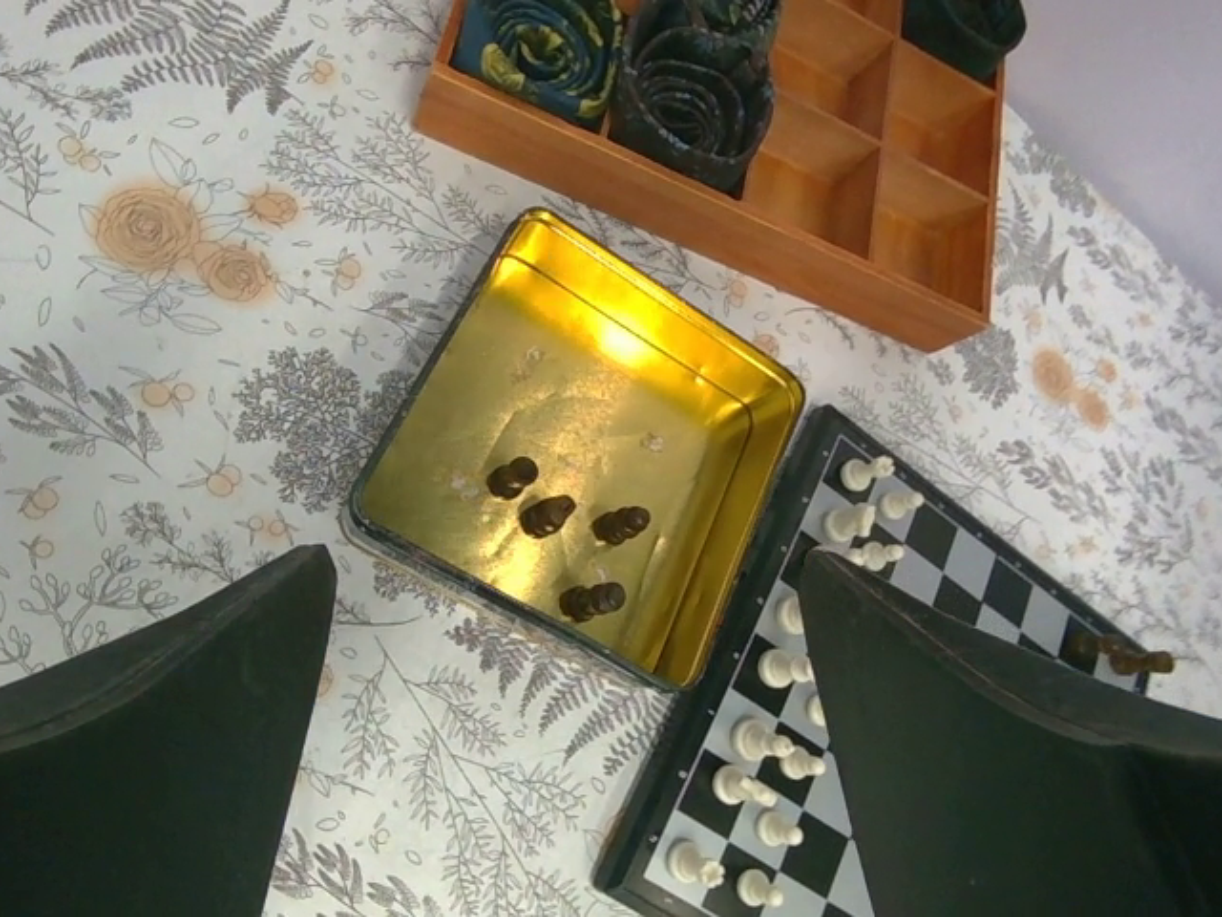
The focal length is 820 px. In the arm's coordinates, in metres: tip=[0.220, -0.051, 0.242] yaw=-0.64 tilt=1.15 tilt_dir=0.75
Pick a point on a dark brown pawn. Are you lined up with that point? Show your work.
Dark brown pawn: pixel (514, 476)
Going straight down, the gripper lands at: (385, 629)
Offset right in the image ≈ 0.051 m
Offset up in the image ≈ 0.068 m
Image right, in the arm's axes = (cos(yaw), sin(yaw)) = (cos(-0.64), sin(-0.64)) = (0.802, -0.597)
Image up, in the arm's axes = (-sin(yaw), cos(yaw)) = (0.597, 0.802)
Move = offset right * image right + offset up * image up = 0.051 * (0.802, -0.597) + 0.068 * (0.597, 0.802) = (0.081, 0.024) m
New position = tip + move = (0.220, -0.051) + (0.081, 0.024) = (0.301, -0.027) m
Length of the move = sqrt(0.081^2 + 0.024^2) = 0.084 m
Lined up (within 0.02 m)? 0.084 >= 0.02, so no
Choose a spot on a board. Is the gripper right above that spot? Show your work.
Board: pixel (963, 572)
Going straight down, the gripper lands at: (385, 629)
Offset right in the image ≈ 0.327 m
Offset up in the image ≈ 0.036 m
Image right, in the arm's axes = (cos(yaw), sin(yaw)) = (cos(-0.64), sin(-0.64)) = (0.802, -0.597)
Image up, in the arm's axes = (-sin(yaw), cos(yaw)) = (0.597, 0.802)
Move = offset right * image right + offset up * image up = 0.327 * (0.802, -0.597) + 0.036 * (0.597, 0.802) = (0.284, -0.166) m
New position = tip + move = (0.220, -0.051) + (0.284, -0.166) = (0.504, -0.217) m
Length of the move = sqrt(0.284^2 + (-0.166)^2) = 0.329 m
Lined up (within 0.02 m)? 0.329 >= 0.02, so no
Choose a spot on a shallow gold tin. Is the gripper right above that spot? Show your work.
Shallow gold tin: pixel (587, 377)
Going straight down, the gripper lands at: (385, 629)
Offset right in the image ≈ 0.095 m
Offset up in the image ≈ 0.130 m
Image right, in the arm's axes = (cos(yaw), sin(yaw)) = (cos(-0.64), sin(-0.64)) = (0.802, -0.597)
Image up, in the arm's axes = (-sin(yaw), cos(yaw)) = (0.597, 0.802)
Move = offset right * image right + offset up * image up = 0.095 * (0.802, -0.597) + 0.130 * (0.597, 0.802) = (0.154, 0.048) m
New position = tip + move = (0.220, -0.051) + (0.154, 0.048) = (0.374, -0.003) m
Length of the move = sqrt(0.154^2 + 0.048^2) = 0.161 m
Lined up (within 0.02 m)? 0.161 >= 0.02, so no
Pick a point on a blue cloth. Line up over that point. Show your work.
Blue cloth: pixel (535, 46)
Going straight down, the gripper lands at: (385, 629)
Offset right in the image ≈ 0.053 m
Offset up in the image ≈ 0.290 m
Image right, in the arm's axes = (cos(yaw), sin(yaw)) = (cos(-0.64), sin(-0.64)) = (0.802, -0.597)
Image up, in the arm's axes = (-sin(yaw), cos(yaw)) = (0.597, 0.802)
Move = offset right * image right + offset up * image up = 0.053 * (0.802, -0.597) + 0.290 * (0.597, 0.802) = (0.216, 0.201) m
New position = tip + move = (0.220, -0.051) + (0.216, 0.201) = (0.436, 0.150) m
Length of the move = sqrt(0.216^2 + 0.201^2) = 0.295 m
Already lined up (within 0.02 m)? 0.295 >= 0.02, so no
